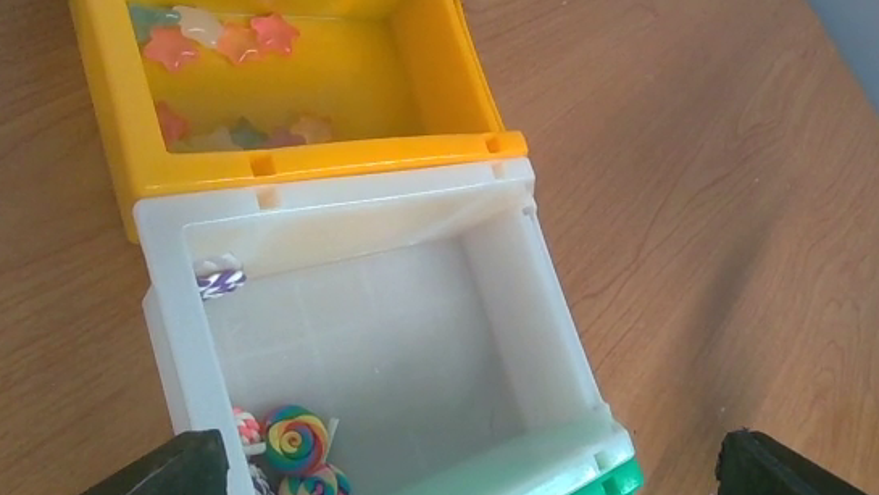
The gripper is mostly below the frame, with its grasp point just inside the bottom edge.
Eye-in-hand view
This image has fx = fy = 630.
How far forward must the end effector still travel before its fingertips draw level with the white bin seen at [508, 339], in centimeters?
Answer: 18.8 centimeters forward.
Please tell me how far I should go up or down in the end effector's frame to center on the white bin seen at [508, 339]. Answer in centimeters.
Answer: The TCP, moving up or down in the gripper frame to center on the white bin seen at [508, 339], needs to go 9.9 centimeters down.
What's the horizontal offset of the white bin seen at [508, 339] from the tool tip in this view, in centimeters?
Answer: Roughly 1.7 centimeters to the right for the white bin seen at [508, 339].
